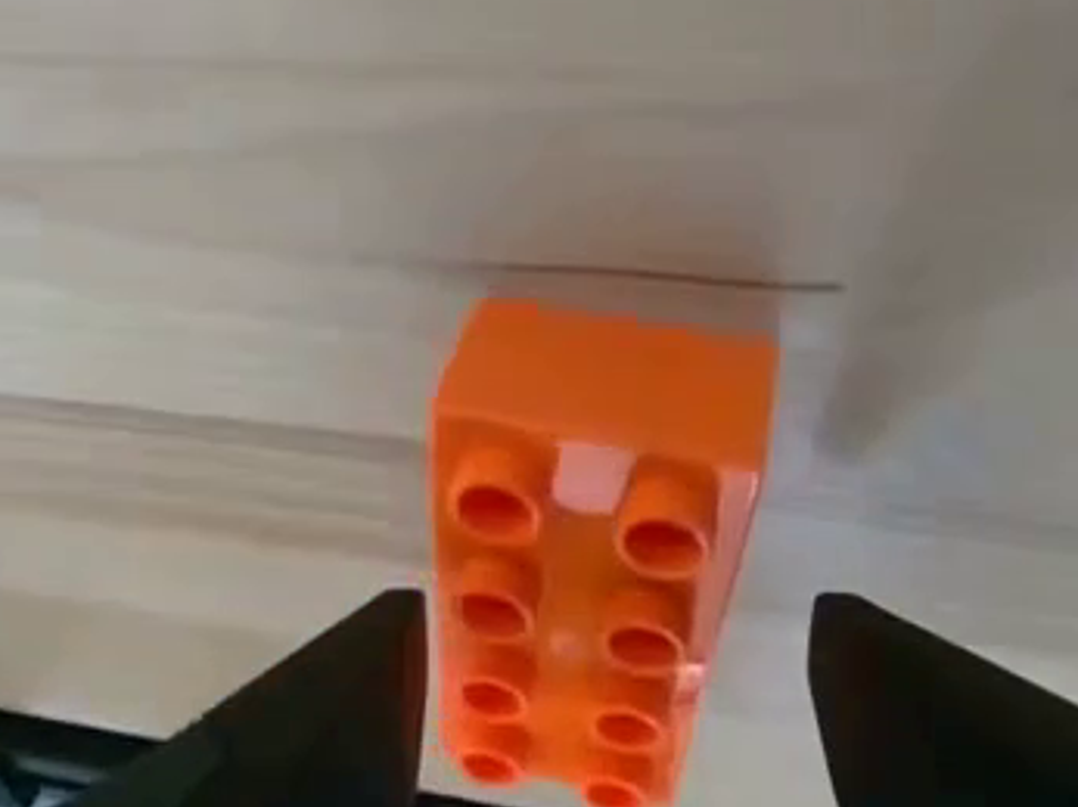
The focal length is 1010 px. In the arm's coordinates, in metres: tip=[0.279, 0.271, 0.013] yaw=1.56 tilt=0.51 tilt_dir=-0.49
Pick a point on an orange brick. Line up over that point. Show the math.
Orange brick: pixel (601, 550)
Going straight down, the gripper lands at: (631, 621)
Gap right in the picture: about -0.004 m
Gap up in the picture: about 0.013 m
Picture right, in the arm's axes = (cos(yaw), sin(yaw)) = (cos(1.56), sin(1.56)) = (0.011, 1.000)
Picture up, in the arm's axes = (-sin(yaw), cos(yaw)) = (-1.000, 0.011)
Move = gap right * picture right + gap up * picture up = -0.004 * (0.011, 1.000) + 0.013 * (-1.000, 0.011) = (-0.013, -0.004) m
New position = tip + move = (0.279, 0.271) + (-0.013, -0.004) = (0.266, 0.267) m
Distance to move = sqrt((-0.013)^2 + (-0.004)^2) = 0.014 m
Already lined up (within 0.02 m)? 0.014 < 0.02, so yes
